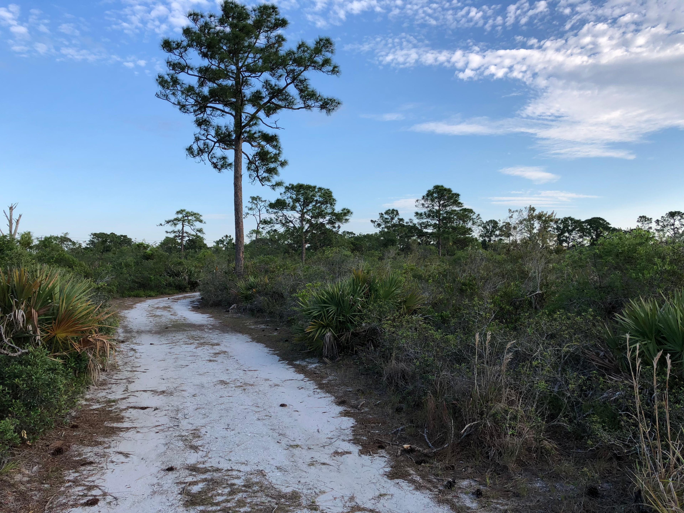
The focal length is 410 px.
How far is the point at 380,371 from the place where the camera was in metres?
6.52

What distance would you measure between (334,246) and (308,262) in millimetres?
17932

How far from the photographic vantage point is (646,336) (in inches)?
169

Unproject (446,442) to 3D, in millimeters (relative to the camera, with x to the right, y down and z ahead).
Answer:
(1073, 1905, 4207)

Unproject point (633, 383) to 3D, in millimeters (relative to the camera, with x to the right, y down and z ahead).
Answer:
(2393, 1043, 3369)

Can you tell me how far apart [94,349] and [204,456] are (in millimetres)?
2986

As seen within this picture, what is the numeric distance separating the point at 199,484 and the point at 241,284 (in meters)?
13.6

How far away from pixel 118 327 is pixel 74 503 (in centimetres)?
667

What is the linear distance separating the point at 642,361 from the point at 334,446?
10.8ft

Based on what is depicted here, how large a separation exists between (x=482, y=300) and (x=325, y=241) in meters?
33.1

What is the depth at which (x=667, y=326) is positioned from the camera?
4.14 m

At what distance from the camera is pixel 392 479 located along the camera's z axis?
3.65 meters

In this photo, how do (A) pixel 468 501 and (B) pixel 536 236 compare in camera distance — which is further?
(B) pixel 536 236

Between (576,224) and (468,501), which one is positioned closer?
(468,501)

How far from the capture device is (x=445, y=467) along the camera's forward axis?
3.84 metres

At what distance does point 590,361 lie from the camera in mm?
4652

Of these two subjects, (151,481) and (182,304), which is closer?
(151,481)

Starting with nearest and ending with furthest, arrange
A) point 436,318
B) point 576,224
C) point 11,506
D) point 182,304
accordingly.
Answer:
point 11,506 → point 436,318 → point 182,304 → point 576,224

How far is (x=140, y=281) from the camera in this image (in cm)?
2609

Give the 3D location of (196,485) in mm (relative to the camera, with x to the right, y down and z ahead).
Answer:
(-1234, 1940, 3475)

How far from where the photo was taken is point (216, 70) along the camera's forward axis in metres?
19.8

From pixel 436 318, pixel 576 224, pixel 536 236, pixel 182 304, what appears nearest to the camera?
pixel 436 318

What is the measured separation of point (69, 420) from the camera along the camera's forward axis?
4773mm
